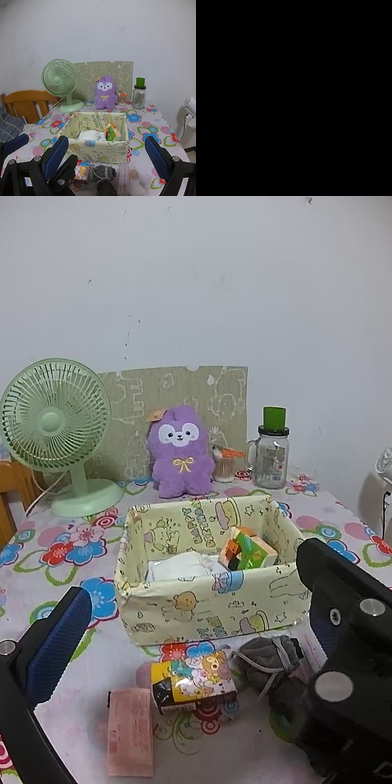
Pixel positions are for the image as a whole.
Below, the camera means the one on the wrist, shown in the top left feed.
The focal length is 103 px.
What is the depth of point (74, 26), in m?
0.526
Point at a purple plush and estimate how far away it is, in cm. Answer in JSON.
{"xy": [105, 94], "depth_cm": 60.9}
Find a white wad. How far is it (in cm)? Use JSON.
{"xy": [136, 184], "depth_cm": 19.9}
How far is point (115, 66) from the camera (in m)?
0.650
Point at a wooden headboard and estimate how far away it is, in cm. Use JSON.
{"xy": [28, 103], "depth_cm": 78.4}
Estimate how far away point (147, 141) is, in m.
0.103
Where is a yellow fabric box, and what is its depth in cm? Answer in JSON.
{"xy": [97, 151], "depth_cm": 25.7}
